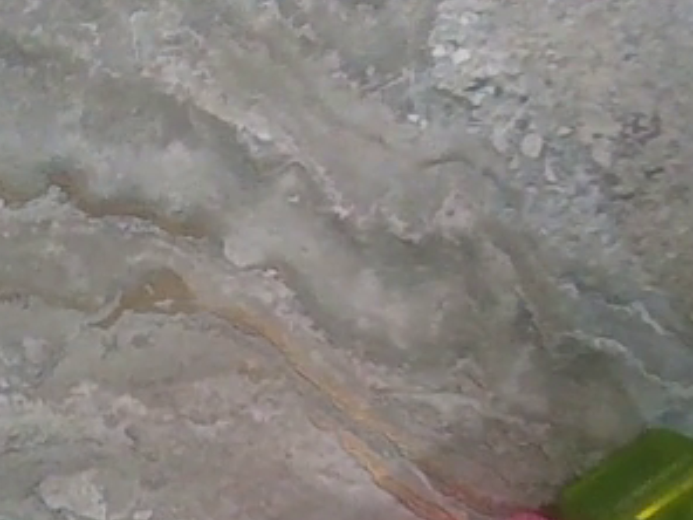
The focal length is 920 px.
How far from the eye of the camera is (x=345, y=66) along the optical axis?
5.76 inches

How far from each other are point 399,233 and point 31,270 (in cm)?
5.8

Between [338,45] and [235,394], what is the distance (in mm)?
57

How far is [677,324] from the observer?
165 millimetres

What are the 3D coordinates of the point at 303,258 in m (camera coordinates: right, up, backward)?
(-0.007, 0.000, -0.147)

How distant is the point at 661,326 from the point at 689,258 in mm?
13

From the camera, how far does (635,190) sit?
161 millimetres

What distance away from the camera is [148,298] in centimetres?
14.1

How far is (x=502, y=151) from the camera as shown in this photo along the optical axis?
15.4 centimetres

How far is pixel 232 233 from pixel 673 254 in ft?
0.256

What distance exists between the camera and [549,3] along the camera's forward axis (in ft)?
0.505

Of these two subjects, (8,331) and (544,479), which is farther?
(544,479)

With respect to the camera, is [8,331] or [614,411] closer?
[8,331]

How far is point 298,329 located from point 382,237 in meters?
0.020

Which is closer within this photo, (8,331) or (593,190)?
(8,331)

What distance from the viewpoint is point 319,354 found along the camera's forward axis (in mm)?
149

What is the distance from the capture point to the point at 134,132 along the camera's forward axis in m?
0.139

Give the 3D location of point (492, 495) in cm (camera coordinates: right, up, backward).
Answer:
(2.5, -4.1, -15.8)

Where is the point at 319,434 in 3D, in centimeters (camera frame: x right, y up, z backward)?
(-0.4, -2.9, -15.0)

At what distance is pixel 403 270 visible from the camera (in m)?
0.151

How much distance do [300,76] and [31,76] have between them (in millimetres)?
40
